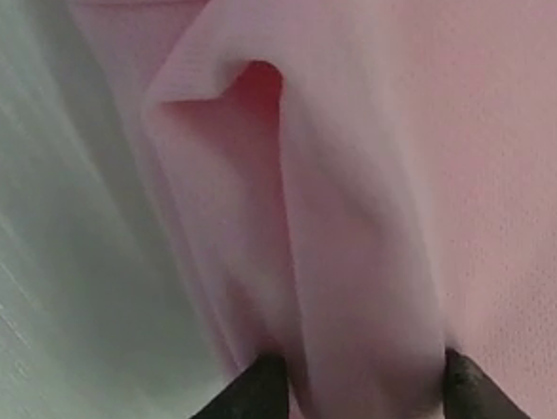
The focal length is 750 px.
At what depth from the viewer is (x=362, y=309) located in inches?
4.94

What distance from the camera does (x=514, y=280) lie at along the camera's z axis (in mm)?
142

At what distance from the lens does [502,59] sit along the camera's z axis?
128 millimetres

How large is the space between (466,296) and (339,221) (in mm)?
36

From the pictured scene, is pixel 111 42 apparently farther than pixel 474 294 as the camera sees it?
No

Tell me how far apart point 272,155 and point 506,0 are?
0.048 metres

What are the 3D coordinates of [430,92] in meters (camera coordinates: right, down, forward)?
(0.026, -0.019, 0.125)

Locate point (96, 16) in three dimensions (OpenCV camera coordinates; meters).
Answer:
(-0.026, -0.028, 0.114)

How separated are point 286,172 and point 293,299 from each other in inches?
0.91

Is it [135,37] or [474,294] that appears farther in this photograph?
[474,294]

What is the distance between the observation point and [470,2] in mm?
123

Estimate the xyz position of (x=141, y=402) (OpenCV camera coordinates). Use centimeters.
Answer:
(-2.6, 3.7, 14.3)

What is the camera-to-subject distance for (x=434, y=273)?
0.133 m

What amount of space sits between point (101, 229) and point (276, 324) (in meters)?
0.034

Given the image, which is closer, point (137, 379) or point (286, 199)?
point (286, 199)

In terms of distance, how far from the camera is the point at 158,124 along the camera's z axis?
116mm

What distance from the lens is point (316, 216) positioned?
0.392 ft

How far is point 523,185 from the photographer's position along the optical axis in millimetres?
137

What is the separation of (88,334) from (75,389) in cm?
1.1

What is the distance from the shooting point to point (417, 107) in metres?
0.124
